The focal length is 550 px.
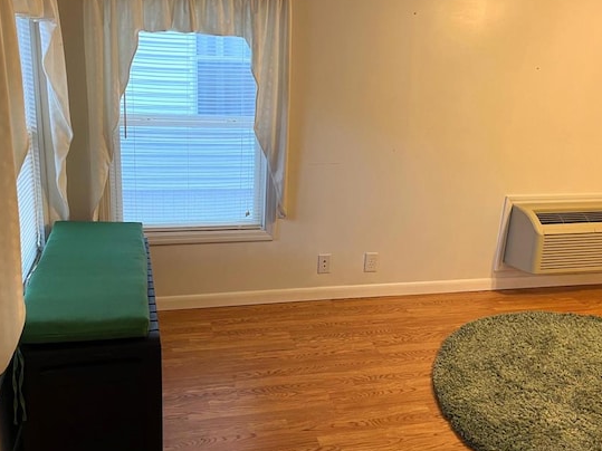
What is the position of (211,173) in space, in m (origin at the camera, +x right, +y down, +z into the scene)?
(-0.53, -0.31, 3.25)

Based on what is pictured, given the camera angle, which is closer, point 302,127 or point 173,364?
point 173,364

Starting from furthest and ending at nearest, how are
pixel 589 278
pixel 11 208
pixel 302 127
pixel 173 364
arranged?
pixel 589 278
pixel 302 127
pixel 173 364
pixel 11 208

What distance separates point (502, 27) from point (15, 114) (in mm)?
2893

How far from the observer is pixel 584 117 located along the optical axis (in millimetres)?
3685

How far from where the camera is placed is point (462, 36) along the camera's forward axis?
3333 mm

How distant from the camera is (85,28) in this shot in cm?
268

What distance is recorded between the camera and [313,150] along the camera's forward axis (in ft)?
10.8

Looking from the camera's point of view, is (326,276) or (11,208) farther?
(326,276)

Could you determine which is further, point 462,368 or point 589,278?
point 589,278

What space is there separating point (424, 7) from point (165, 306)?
7.66 feet

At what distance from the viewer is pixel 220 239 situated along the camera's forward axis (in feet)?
10.8

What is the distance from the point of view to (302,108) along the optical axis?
321 cm

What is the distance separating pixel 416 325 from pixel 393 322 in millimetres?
131

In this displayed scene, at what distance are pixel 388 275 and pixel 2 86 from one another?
2755mm

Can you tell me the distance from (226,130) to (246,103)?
0.19 metres

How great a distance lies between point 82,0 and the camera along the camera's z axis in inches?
107

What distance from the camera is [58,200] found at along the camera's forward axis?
9.05 ft

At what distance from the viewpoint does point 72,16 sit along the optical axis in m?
2.72

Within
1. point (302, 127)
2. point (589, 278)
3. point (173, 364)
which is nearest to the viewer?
point (173, 364)

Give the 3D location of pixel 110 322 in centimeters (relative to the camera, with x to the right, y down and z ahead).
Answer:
(-63, 32, 180)

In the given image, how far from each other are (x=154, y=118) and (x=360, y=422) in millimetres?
1907

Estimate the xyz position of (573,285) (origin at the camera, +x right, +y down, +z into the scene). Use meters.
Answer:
(1.95, 0.43, 4.04)
